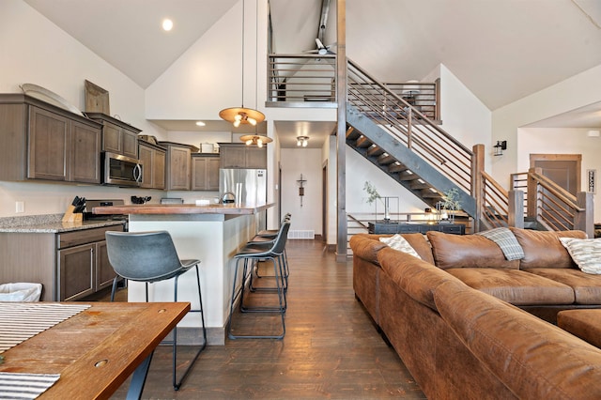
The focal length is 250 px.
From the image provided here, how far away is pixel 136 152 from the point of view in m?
4.18

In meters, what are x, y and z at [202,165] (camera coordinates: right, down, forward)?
(-2.08, -0.73, 5.39)

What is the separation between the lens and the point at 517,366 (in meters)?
0.74

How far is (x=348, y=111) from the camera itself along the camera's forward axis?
479 centimetres

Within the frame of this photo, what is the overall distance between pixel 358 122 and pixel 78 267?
455 cm

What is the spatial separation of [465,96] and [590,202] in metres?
3.40

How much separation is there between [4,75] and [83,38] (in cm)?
134

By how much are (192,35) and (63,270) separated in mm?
4505

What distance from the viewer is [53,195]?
10.2ft

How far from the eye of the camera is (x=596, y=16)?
373 cm

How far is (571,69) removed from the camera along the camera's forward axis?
4.30 metres

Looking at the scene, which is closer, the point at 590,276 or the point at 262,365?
the point at 262,365

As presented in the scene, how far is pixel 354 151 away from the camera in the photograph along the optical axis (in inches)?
238

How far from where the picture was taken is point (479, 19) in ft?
15.3

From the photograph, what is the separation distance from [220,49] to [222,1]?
78 cm

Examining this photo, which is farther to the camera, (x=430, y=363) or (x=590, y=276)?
(x=590, y=276)

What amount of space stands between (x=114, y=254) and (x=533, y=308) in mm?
3200

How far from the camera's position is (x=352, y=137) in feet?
18.1

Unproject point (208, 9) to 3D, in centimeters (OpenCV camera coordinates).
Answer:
(-168, -346, 462)

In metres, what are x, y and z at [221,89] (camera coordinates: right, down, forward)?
(-1.56, -2.17, 5.00)

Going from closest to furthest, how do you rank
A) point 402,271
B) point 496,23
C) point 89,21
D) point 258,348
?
point 402,271 < point 258,348 < point 89,21 < point 496,23

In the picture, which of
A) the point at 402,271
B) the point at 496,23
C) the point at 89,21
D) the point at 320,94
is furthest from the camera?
the point at 320,94

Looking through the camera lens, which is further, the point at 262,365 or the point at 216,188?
the point at 216,188
